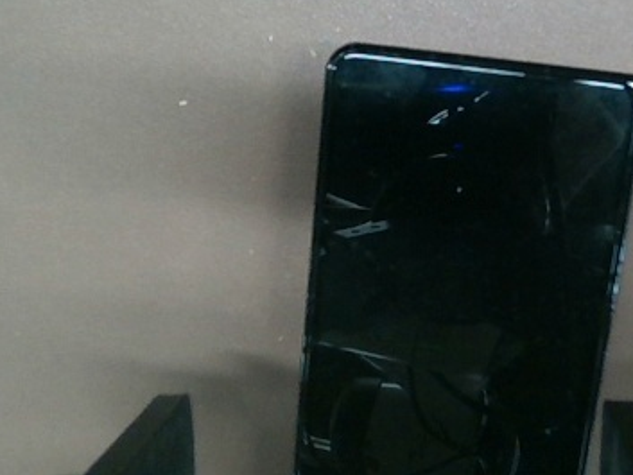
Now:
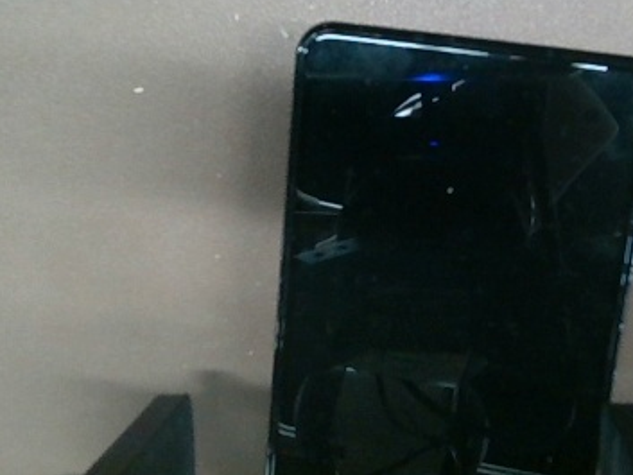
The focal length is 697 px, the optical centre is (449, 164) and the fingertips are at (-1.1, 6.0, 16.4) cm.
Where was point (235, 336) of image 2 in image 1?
[266, 322]
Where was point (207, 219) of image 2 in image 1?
[242, 218]
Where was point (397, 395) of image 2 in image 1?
[428, 392]
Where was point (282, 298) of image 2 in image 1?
[311, 287]
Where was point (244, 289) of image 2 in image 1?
[276, 281]
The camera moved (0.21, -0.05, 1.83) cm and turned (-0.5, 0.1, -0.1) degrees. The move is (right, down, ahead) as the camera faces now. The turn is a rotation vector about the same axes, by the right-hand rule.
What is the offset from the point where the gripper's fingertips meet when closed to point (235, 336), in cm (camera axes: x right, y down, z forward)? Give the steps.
Match in image 1: (266, 322)
Lens distortion: small
Corrected for the turn = (266, 322) rotated by (0.5, -0.1, 0.1) degrees = (265, 315)
Disparity in x = 265 − 235 = 30 px
Pixels from centre = 265 − 449 = -184 px
Depth = (focal length × move right − pixels from centre × move ahead) ÷ disparity = (697 × 0.21 − (-184) × 1.83) ÷ 30 = (146.37 − (-336.72)) ÷ 30 = 483.09 ÷ 30 = 16.1 cm
Right of the camera = (x − centre x) × depth ÷ focal length = (235 − 449) × 16.1 ÷ 697 = -4.9 cm
Down from the camera = (y − centre y) × depth ÷ focal length = (336 − 164) × 16.1 ÷ 697 = 4.0 cm
From the fingertips = (right, down, depth) − fingertips = (-4.9, 4.0, 16.1) − (-1.1, 6.0, 16.4) = (-3.8, -2.0, -0.3) cm
If I closed now, would that point be between the fingertips? no
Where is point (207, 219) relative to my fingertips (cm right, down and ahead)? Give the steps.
Match in image 1: (242, 218)
Lens distortion: small
Corrected for the turn = (242, 218) rotated by (0.5, -0.1, 0.1) degrees = (241, 212)
Disparity in x = 241 − 207 = 34 px
Pixels from centre = 241 − 449 = -208 px
Depth = (focal length × move right − pixels from centre × move ahead) ÷ disparity = (697 × 0.21 − (-208) × 1.83) ÷ 34 = (146.37 − (-380.64)) ÷ 34 = 527.01 ÷ 34 = 15.5 cm
Right of the camera = (x − centre x) × depth ÷ focal length = (207 − 449) × 15.5 ÷ 697 = -5.4 cm
Down from the camera = (y − centre y) × depth ÷ focal length = (219 − 164) × 15.5 ÷ 697 = 1.2 cm
From the fingertips = (right, down, depth) − fingertips = (-5.4, 1.2, 15.5) − (-1.1, 6.0, 16.4) = (-4.3, -4.8, -0.9) cm
If I closed now, would that point be between the fingertips? no
